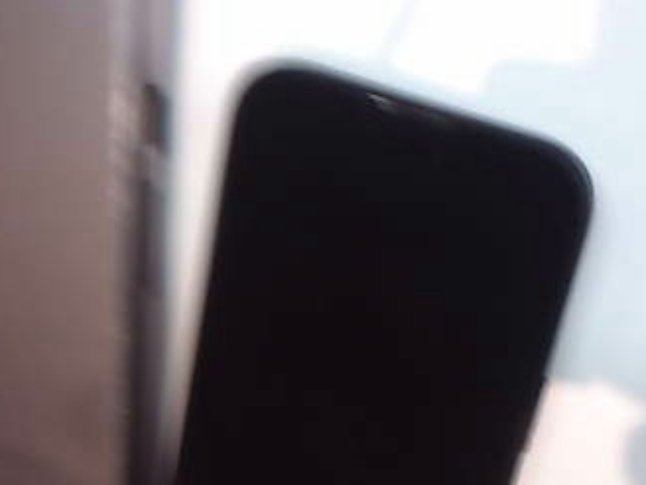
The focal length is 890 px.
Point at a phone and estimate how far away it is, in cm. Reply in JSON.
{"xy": [402, 233], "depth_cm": 18.7}
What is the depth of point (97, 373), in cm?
21.3
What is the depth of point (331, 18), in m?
0.192
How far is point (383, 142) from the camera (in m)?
0.184
